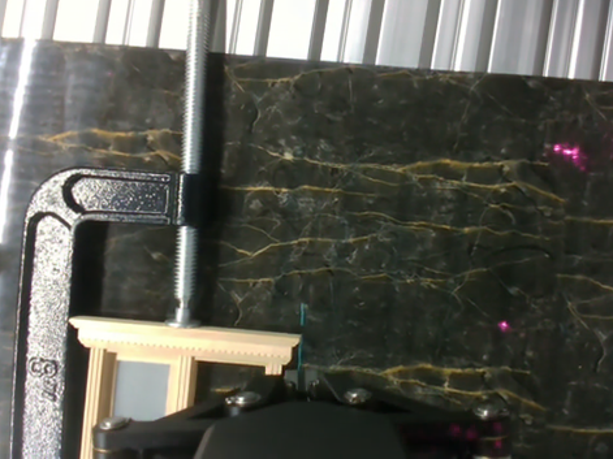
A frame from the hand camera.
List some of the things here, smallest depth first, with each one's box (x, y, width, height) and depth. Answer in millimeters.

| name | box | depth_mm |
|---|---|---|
| wooden miniature window frame | [70, 316, 231, 143] | 412 |
| black metal c-clamp | [12, 169, 194, 290] | 420 |

